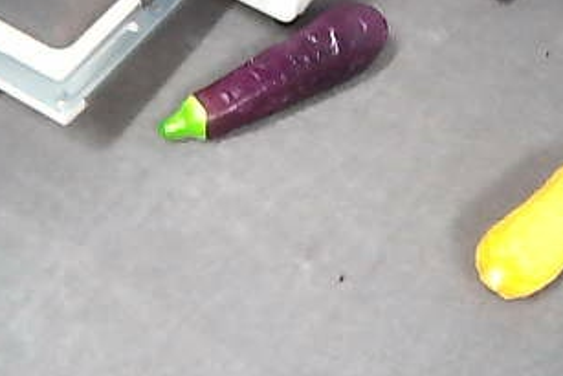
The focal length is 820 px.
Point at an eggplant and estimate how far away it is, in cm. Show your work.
Position in the image: (323, 55)
Edges: (185, 139), (382, 17)
Span in the image = sqrt((382 - 185)^2 + (139 - 17)^2) = 232 px
Physical span: about 15.2 cm
Distance = focal length * physical span / span in the image = 820 * 15.2 / 232 = 53.7 cm
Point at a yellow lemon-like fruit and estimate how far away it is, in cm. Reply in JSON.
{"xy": [523, 254], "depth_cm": 46.3}
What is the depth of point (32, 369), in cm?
46.1
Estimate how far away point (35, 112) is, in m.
0.544
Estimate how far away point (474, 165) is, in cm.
53.6
